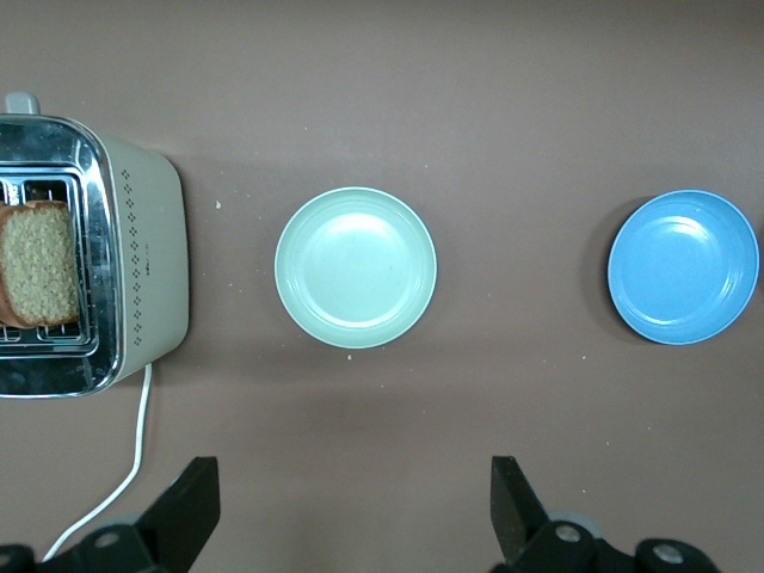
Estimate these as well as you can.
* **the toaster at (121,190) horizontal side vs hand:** left
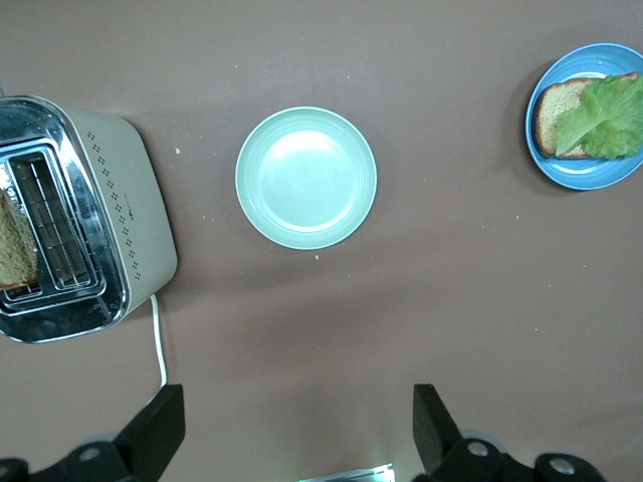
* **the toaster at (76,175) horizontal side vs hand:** left
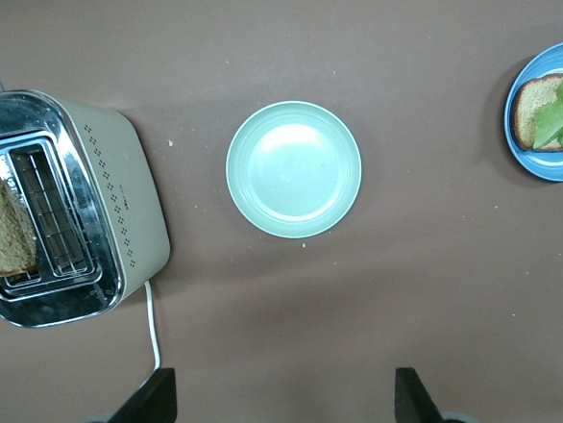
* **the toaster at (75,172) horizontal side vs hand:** left
